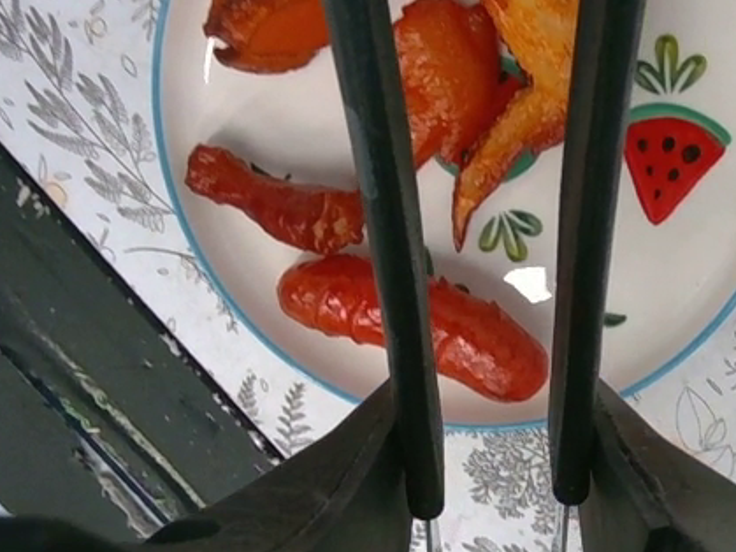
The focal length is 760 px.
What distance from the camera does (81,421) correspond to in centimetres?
33.7

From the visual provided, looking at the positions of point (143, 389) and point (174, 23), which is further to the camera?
point (143, 389)

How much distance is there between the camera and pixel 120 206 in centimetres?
30.6

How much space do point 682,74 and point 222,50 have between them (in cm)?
14.3

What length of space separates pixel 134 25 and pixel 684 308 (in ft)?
0.700

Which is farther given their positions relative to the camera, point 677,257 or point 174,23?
point 174,23

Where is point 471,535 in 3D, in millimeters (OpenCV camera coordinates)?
(41, 103, 296)

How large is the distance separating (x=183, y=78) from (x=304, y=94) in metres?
0.039

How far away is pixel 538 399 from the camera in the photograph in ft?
0.816

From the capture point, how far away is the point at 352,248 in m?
0.263

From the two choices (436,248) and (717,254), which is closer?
(717,254)

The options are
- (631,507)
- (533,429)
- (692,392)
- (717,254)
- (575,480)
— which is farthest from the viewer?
(533,429)

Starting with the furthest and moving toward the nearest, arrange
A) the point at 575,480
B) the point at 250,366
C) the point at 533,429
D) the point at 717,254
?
the point at 250,366, the point at 533,429, the point at 717,254, the point at 575,480

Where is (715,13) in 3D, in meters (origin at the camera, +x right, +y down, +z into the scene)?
(0.103, -0.079, 0.214)

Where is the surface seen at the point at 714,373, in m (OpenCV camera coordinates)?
(0.121, 0.034, 0.250)

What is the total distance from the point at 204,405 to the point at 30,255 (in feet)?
0.292

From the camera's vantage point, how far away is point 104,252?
31.3 cm

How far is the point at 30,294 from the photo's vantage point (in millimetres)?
328

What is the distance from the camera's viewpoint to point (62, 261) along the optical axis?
12.60 inches

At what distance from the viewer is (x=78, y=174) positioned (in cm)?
30.8

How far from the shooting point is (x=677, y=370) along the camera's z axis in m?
0.253

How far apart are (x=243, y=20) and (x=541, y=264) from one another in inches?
4.67

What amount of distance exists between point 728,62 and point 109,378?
26.1 cm
